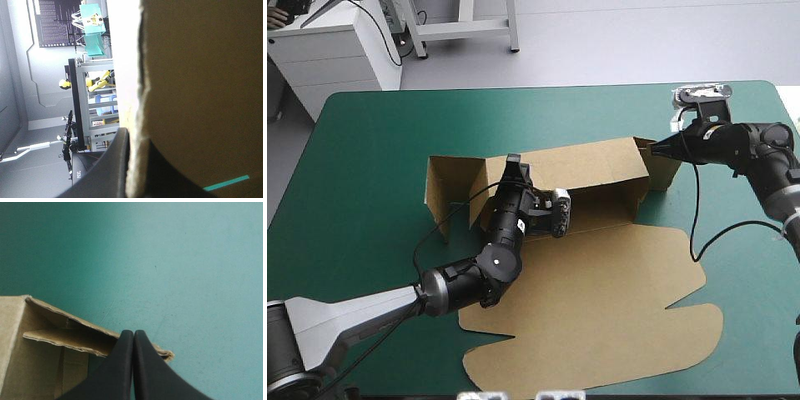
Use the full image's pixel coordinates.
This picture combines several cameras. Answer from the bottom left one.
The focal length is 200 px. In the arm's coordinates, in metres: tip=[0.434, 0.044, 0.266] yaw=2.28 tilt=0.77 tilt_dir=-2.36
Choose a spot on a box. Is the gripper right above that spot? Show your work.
Box: pixel (41, 338)
Where the gripper would land: (138, 364)
Gap right in the image: about -0.056 m
Gap up in the image: about 0.004 m
Image right, in the arm's axes = (cos(yaw), sin(yaw)) = (cos(2.28), sin(2.28)) = (-0.651, 0.759)
Image up, in the arm's axes = (-sin(yaw), cos(yaw)) = (-0.759, -0.651)
Move = gap right * image right + gap up * image up = -0.056 * (-0.651, 0.759) + 0.004 * (-0.759, -0.651) = (0.033, -0.045) m
Goal = tip + move = (0.434, 0.044) + (0.033, -0.045) = (0.467, -0.001) m
Length of the move = sqrt(0.033^2 + (-0.045)^2) = 0.056 m
Lined up (within 0.02 m)? 0.056 >= 0.02, so no
